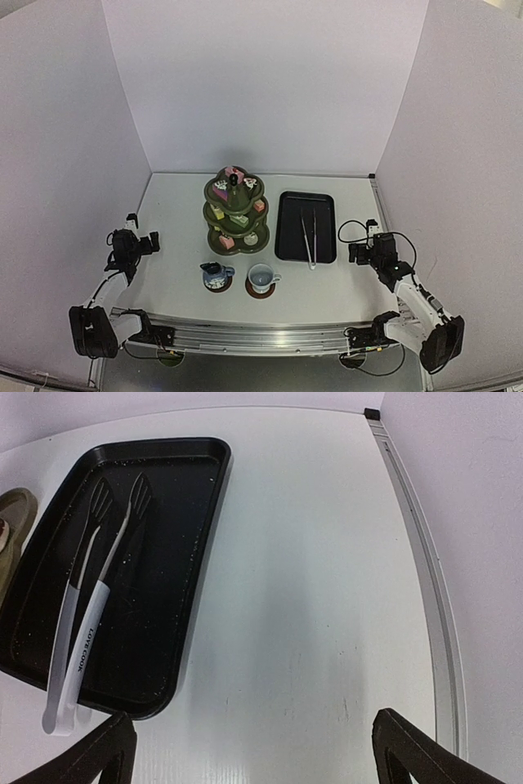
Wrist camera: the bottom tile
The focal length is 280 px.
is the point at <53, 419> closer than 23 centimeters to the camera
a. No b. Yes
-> a.
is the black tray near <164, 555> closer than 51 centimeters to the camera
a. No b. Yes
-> b.
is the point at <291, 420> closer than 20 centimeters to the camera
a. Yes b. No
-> b.
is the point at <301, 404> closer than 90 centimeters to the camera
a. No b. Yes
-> b.
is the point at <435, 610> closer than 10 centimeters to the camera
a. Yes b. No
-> b.
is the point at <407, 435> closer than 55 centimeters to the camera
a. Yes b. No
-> a.
